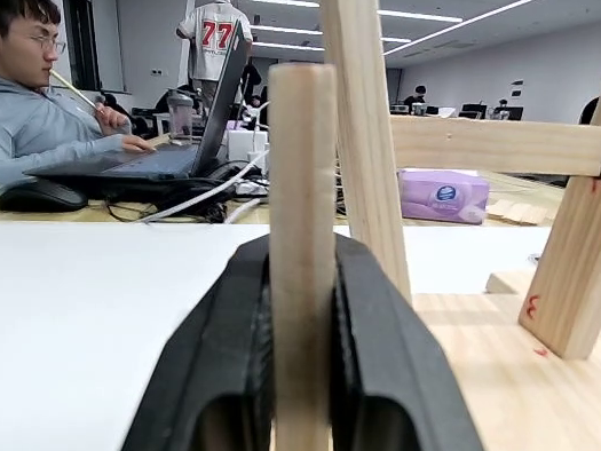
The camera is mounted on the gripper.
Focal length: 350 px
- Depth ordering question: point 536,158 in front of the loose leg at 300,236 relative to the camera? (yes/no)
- no
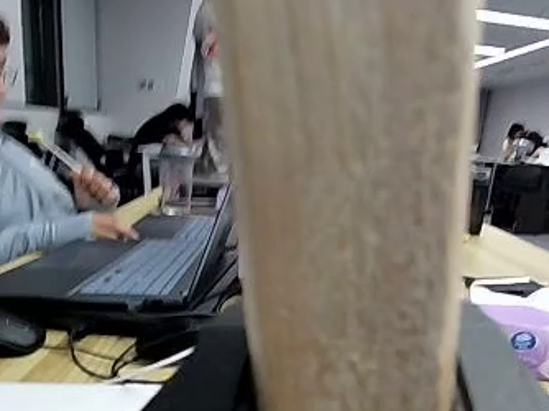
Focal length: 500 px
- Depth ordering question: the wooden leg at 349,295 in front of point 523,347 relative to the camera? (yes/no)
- yes
